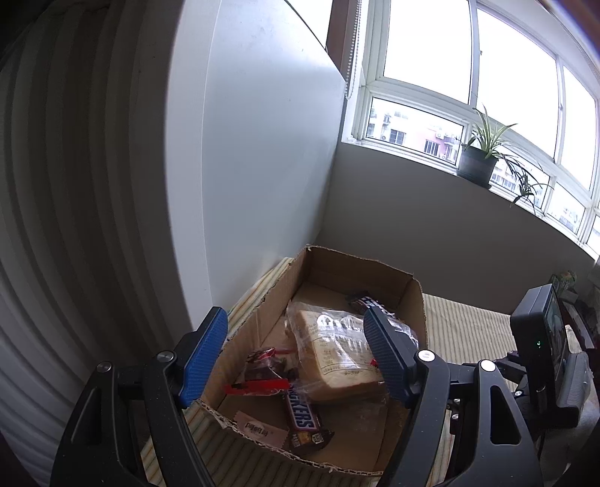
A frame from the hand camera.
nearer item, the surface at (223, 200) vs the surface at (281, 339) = surface at (223, 200)
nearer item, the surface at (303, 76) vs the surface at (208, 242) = surface at (208, 242)
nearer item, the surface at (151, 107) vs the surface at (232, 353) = surface at (151, 107)
